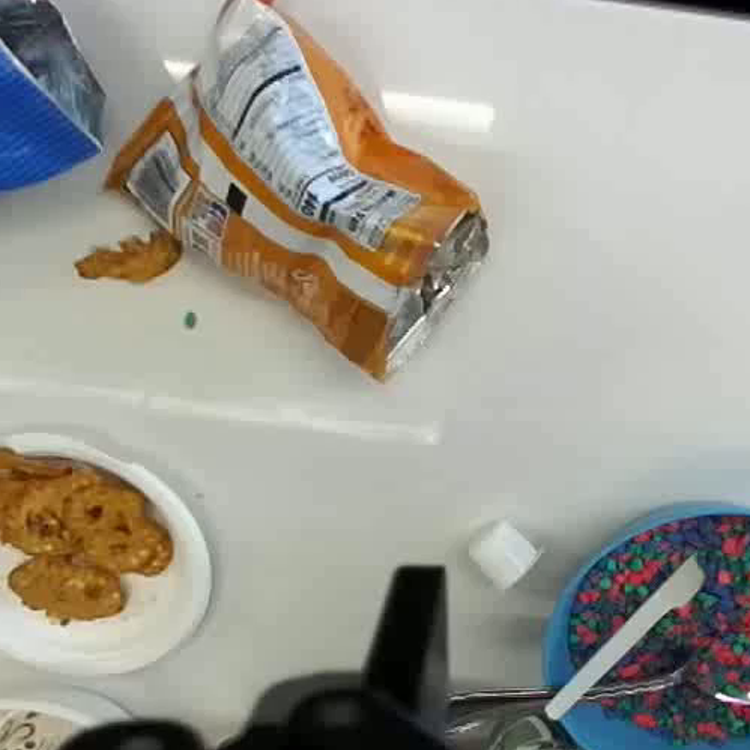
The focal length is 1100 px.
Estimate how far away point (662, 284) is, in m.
0.54
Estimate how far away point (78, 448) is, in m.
0.57
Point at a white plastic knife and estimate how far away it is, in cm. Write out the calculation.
Position in the image: (680, 589)
Edge pixels: (550, 717), (700, 566)
Span in the image = √((700 − 550)² + (717 − 566)²) = 213 px
Physical span ≈ 11.0 cm
Distance = focal length × physical span ÷ span in the image = 1100 × 11.0 ÷ 213 = 56.8 cm
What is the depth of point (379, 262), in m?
0.46
